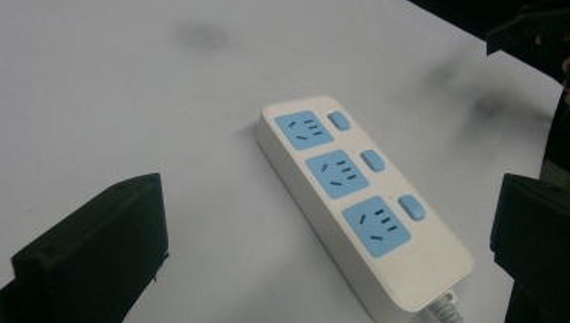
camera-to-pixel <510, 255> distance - 7.8 cm
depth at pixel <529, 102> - 42.4 cm
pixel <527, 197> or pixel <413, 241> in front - pixel <527, 197>
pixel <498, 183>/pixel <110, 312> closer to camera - pixel <110, 312>
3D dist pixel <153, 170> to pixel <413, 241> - 17.2 cm
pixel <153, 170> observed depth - 22.6 cm
